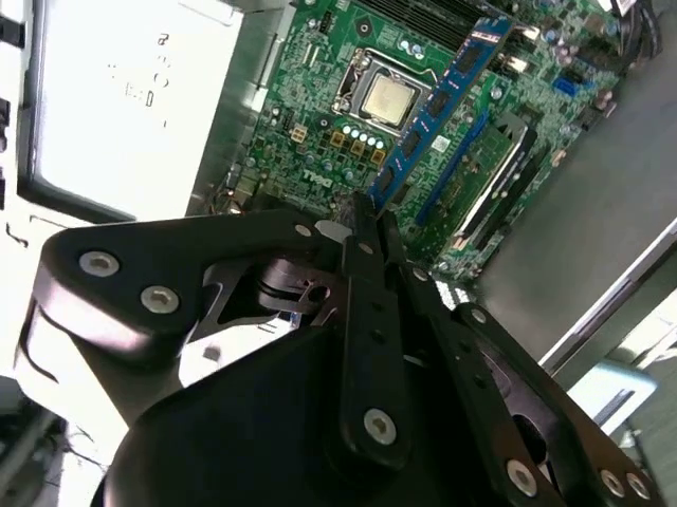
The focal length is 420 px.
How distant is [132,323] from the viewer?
0.066 metres

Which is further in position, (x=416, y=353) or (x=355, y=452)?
(x=416, y=353)

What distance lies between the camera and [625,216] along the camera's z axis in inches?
10.14

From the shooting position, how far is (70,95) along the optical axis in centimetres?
19.1

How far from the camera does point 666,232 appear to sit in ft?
0.710

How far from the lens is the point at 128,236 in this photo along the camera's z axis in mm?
81

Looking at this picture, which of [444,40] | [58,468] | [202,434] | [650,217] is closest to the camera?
[202,434]

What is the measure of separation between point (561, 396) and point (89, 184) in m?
0.225

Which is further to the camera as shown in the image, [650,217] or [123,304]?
[650,217]

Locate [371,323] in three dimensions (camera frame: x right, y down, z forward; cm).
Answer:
(0.7, 1.5, 8.6)

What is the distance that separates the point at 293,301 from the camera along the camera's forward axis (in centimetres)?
11.1

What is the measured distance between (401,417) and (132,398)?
4.3cm

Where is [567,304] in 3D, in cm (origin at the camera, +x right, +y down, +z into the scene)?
(15.2, 3.5, 27.4)

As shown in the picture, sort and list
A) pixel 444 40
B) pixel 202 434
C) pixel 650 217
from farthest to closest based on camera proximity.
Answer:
pixel 444 40 → pixel 650 217 → pixel 202 434

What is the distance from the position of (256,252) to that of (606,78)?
0.335 m

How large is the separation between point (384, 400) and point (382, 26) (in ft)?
0.980

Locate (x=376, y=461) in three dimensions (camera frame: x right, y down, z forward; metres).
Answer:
(0.005, 0.030, 0.059)

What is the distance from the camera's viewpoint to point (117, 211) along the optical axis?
221 millimetres

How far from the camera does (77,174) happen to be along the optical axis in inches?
8.30

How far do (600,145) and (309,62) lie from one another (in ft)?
0.746

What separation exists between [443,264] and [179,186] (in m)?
0.267

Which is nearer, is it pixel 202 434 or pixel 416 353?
pixel 202 434

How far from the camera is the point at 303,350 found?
81mm
